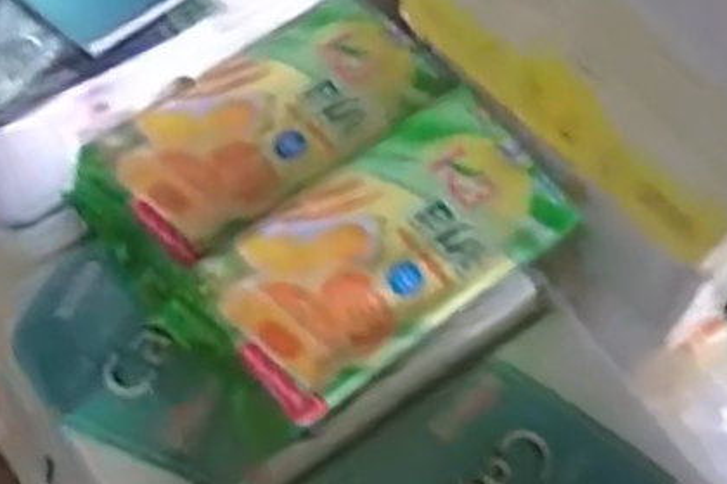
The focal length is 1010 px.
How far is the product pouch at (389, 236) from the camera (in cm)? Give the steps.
Opposite edges: (238, 360), (525, 150)
Real span ≈ 20.2 cm
Span in the image = √((525 - 238)² + (360 - 150)²) = 356 px
Depth = focal length × real span / span in the image = 1010 × 20.2 / 356 = 57.3 cm
